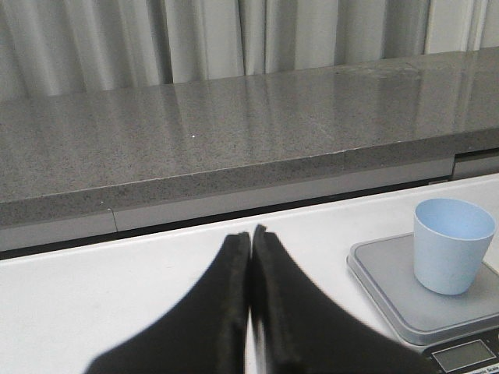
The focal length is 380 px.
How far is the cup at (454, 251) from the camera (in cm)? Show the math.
Real span ≈ 9.9 cm
Edge pixels: (454, 199), (454, 294)
Span in the image = 294 - 199 = 95 px
Distance from the camera = focal length · real span / span in the image = 380 · 9.9 / 95 = 39.6 cm
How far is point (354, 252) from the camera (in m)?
0.485
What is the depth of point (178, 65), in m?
1.111
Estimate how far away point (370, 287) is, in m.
0.438
